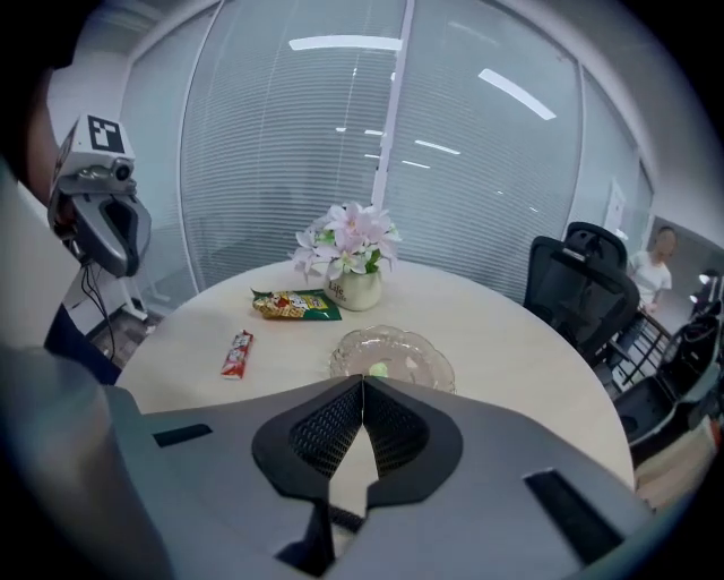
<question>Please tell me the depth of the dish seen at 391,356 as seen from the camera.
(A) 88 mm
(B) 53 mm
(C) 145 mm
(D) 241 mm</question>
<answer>D</answer>
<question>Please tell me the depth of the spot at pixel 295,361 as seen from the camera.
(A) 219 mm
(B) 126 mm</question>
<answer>A</answer>
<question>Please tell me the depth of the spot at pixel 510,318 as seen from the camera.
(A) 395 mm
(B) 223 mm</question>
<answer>A</answer>
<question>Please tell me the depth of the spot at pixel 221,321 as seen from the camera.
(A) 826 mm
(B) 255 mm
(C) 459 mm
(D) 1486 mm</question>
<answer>B</answer>
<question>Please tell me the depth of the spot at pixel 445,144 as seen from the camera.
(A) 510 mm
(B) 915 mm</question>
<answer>A</answer>
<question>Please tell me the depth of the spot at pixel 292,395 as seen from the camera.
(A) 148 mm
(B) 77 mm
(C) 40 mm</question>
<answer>B</answer>
